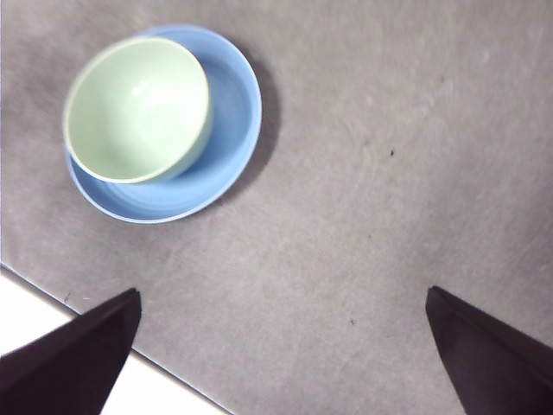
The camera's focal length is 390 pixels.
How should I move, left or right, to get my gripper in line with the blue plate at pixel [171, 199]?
Going by the photo, left.
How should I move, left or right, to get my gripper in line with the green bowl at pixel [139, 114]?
Going by the photo, left.
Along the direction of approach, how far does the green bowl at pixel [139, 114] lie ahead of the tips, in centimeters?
I'd say 30.1 cm.
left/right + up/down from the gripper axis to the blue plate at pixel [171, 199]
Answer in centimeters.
Move 10.6 cm left and 5.5 cm down.
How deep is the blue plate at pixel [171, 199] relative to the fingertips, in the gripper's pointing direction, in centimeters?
Around 24.3 cm forward.
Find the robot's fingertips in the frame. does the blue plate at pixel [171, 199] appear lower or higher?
The blue plate at pixel [171, 199] is higher in the frame.
